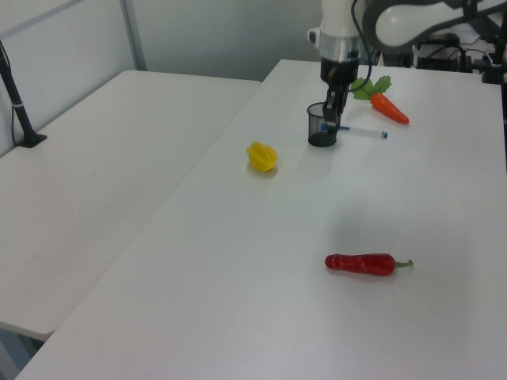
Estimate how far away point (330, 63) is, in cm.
93.5
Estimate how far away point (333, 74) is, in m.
0.941
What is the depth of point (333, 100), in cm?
97.0
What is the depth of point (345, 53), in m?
0.903
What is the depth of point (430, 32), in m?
0.783
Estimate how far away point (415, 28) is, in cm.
76.9
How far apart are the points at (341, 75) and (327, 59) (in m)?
0.043
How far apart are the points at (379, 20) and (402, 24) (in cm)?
3.6
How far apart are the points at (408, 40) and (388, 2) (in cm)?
6.9
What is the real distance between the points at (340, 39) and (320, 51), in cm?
5.5
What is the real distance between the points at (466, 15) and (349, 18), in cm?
19.6
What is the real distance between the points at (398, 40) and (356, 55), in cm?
12.8
